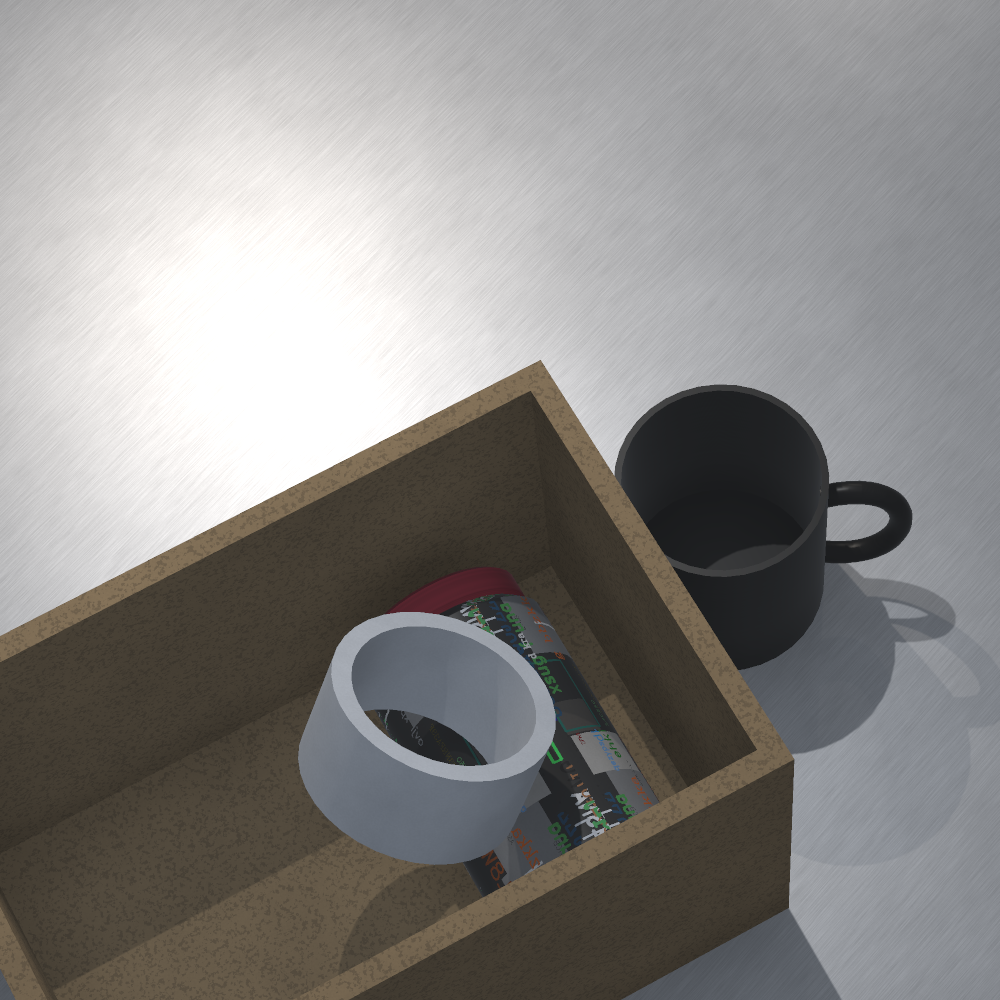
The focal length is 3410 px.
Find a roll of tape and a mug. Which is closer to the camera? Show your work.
Roll of tape: pixel (407, 784), depth ~ 130.7 cm
Mug: pixel (745, 510), depth ~ 152.6 cm
Comparison: 130.7 < 152.6
Closer to the camera: roll of tape
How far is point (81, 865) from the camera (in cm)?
147.3
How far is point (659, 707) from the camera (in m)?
1.443
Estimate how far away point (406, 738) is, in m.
1.426
